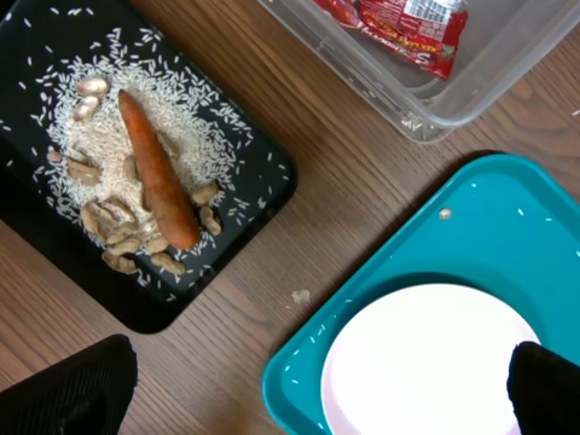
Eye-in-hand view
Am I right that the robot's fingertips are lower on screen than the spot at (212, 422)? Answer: No
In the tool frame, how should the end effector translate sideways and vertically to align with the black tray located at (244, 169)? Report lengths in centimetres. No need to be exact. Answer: Left: 6 cm, then down: 3 cm
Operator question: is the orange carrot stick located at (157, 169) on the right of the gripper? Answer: No
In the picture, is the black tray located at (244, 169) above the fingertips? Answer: Yes
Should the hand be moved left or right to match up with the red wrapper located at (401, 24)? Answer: Right
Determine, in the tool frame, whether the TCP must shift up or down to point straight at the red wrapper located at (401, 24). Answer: Up
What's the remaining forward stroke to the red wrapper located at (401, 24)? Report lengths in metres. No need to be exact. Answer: 0.23 m
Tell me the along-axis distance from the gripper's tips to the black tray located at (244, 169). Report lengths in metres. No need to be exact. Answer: 0.23 m
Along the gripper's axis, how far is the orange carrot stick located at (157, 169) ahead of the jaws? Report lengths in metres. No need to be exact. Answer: 0.21 m
